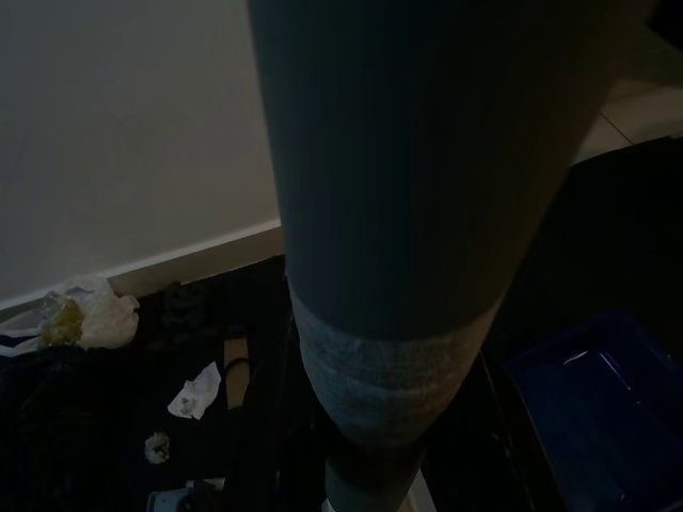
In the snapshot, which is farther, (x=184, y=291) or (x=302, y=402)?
(x=184, y=291)

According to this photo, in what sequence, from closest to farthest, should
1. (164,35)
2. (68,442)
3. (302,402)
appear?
(302,402)
(164,35)
(68,442)

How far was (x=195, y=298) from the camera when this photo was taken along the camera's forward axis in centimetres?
78.3

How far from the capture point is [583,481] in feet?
1.962

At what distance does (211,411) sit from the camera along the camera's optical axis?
0.700 metres

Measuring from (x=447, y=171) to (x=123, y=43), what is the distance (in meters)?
0.559

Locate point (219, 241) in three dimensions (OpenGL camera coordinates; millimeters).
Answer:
(-229, 23, -788)

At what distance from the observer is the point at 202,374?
2.402 ft

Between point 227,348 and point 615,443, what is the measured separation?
24.46 inches

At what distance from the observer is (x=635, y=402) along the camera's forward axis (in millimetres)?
642

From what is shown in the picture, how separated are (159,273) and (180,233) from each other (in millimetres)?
109

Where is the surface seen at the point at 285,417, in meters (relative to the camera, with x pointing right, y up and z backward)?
(-0.008, -0.023, -0.061)

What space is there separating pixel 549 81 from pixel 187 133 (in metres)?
0.623

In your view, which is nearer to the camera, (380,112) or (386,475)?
(380,112)

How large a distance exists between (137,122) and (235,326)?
0.376 metres

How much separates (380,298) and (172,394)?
76.6 centimetres

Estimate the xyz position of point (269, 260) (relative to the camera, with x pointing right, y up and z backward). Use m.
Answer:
(-0.148, -0.012, -0.851)

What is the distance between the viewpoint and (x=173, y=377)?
2.419ft

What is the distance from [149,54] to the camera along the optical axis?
1.637ft

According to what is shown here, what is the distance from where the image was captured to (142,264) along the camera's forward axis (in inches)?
30.50

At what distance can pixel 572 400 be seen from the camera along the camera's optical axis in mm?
658

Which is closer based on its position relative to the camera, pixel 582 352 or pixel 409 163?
pixel 409 163

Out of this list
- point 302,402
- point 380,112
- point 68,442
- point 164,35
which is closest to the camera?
point 380,112
